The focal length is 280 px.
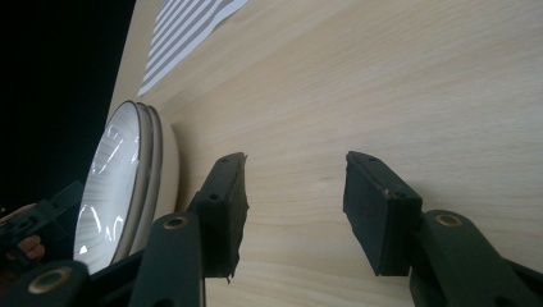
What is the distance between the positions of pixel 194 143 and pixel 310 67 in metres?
0.14

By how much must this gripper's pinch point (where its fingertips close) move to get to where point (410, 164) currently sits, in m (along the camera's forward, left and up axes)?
(0.002, -0.049, 0.002)

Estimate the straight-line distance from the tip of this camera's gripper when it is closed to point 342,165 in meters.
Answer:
0.04

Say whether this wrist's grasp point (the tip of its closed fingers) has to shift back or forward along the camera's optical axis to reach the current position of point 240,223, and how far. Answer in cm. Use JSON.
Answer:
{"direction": "back", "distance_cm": 2.4}

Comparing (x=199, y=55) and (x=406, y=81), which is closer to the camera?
(x=406, y=81)

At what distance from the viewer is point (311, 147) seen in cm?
15.6

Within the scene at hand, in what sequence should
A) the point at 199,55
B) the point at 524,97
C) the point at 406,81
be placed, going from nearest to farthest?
the point at 524,97 → the point at 406,81 → the point at 199,55

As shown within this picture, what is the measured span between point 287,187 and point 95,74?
3.666ft

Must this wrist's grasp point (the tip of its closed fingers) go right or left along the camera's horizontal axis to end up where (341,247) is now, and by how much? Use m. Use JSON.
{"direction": "right", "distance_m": 0.024}

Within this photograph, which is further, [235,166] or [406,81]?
[406,81]

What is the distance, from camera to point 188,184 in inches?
9.95

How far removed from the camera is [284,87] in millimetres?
183

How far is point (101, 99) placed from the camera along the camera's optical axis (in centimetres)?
103.1

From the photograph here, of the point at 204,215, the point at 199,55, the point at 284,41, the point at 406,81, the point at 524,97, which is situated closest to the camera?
the point at 204,215

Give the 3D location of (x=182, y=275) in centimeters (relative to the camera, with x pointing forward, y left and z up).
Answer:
(5.1, 1.6, -2.3)

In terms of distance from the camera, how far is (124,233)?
0.20m

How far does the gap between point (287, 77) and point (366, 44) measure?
0.06m

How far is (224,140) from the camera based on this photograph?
22.4 centimetres

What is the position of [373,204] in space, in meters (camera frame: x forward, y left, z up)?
(0.076, -0.028, -0.014)

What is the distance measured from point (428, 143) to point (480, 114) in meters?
0.02

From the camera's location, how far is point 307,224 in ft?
0.48

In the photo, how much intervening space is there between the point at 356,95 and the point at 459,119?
0.05 metres

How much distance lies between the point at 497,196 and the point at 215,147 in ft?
0.61

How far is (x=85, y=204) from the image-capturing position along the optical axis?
1.098 ft

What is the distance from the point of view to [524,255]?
8.4cm

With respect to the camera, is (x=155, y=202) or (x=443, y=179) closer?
(x=443, y=179)

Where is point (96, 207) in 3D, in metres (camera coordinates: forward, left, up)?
(0.328, 0.207, -0.065)
